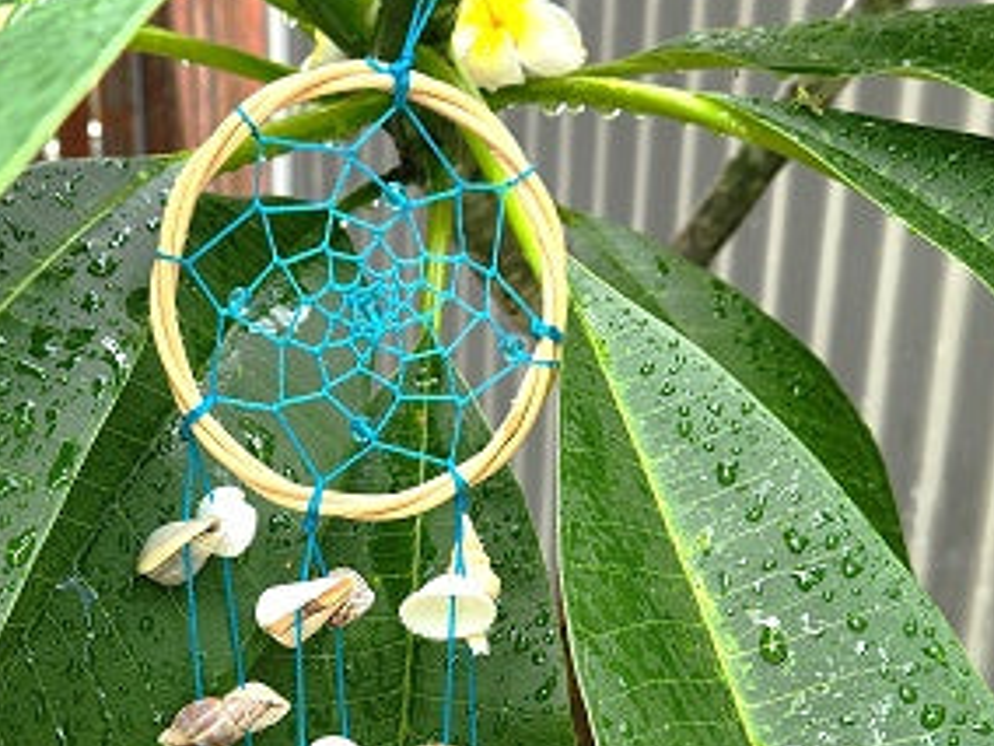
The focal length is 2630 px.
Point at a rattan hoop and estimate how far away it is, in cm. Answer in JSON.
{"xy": [537, 253], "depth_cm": 62.5}
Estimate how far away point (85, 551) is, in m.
0.67
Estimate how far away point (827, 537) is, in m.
0.58
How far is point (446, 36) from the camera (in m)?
0.69
